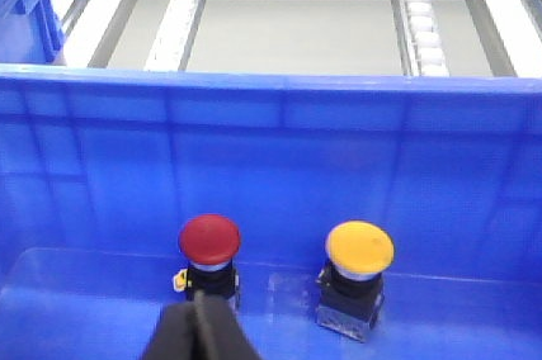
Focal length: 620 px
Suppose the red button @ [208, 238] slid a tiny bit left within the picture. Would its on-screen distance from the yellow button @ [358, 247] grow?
yes
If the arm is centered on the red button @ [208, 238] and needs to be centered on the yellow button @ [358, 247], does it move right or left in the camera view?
right
